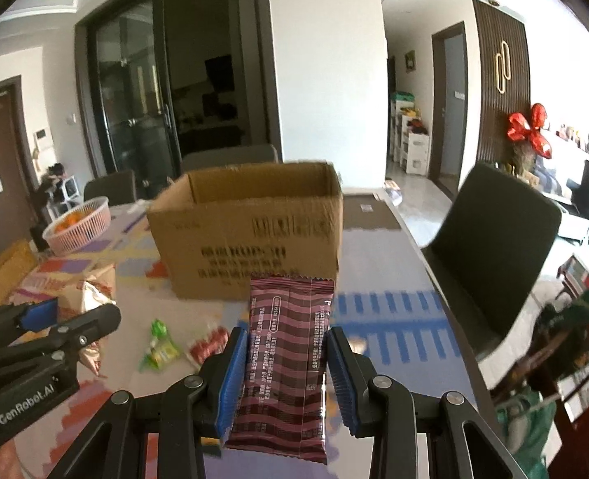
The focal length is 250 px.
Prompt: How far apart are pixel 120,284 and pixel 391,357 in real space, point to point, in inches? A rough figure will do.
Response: About 18 inches.

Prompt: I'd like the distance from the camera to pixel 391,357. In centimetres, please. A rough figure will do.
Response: About 25 centimetres.

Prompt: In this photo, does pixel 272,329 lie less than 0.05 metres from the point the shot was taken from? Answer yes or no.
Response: No.

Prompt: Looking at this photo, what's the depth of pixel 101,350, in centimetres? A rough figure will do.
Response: About 11 centimetres.

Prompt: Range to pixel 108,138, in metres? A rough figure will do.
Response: About 1.48 metres.

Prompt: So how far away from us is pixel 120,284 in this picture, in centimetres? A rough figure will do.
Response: About 38 centimetres.

